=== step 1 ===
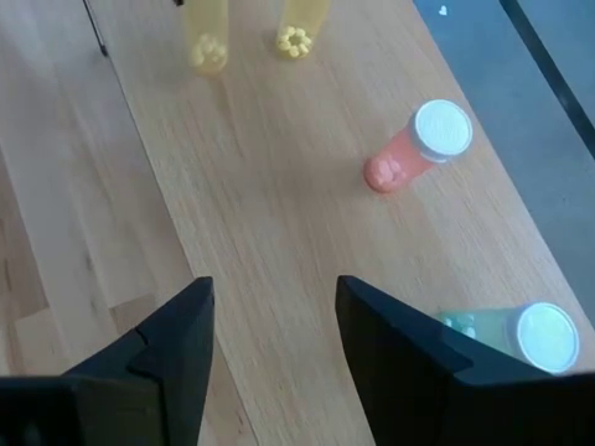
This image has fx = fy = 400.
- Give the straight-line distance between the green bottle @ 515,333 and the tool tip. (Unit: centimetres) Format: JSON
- {"answer_cm": 11.0}
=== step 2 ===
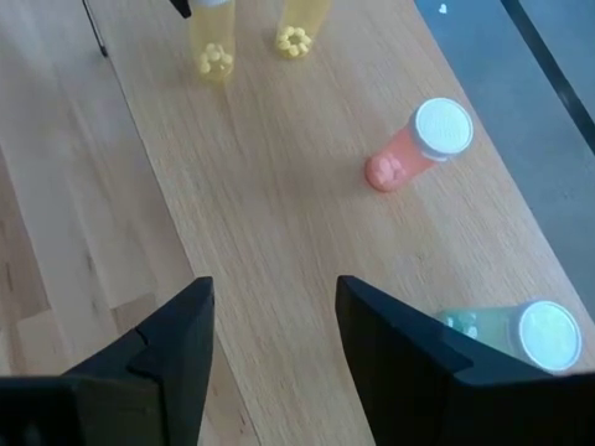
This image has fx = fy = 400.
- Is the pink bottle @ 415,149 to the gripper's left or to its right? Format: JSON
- {"answer": "right"}
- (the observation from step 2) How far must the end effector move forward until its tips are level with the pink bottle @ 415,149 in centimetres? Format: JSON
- {"answer_cm": 8.3}
